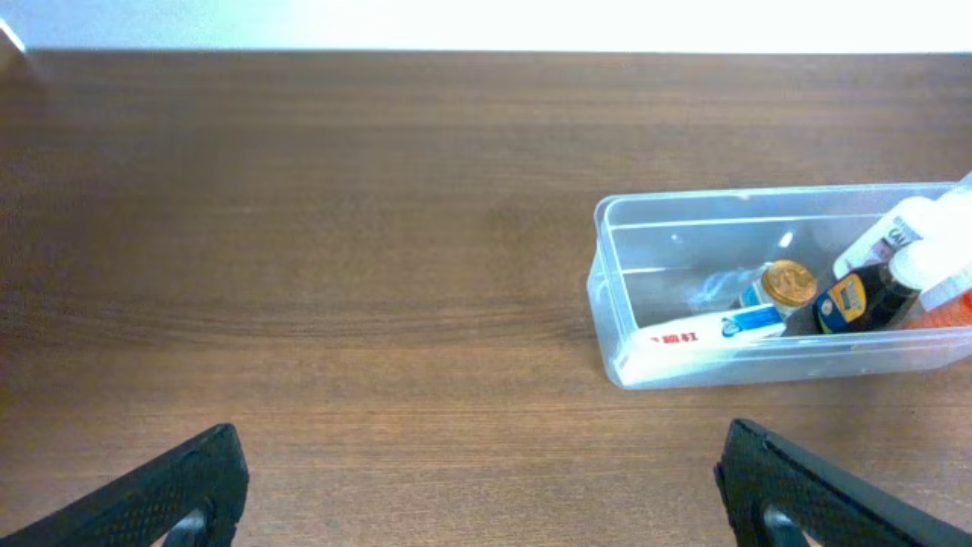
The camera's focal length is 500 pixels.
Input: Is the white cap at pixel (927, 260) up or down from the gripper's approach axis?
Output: Down.
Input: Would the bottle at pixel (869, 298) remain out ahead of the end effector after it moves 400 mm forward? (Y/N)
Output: N.
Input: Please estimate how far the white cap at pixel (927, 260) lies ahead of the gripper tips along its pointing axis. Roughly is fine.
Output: 240 mm.
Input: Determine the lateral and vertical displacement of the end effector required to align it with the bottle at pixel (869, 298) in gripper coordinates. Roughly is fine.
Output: Right 293 mm / down 109 mm.
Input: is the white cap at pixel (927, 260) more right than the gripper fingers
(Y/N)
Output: Y.
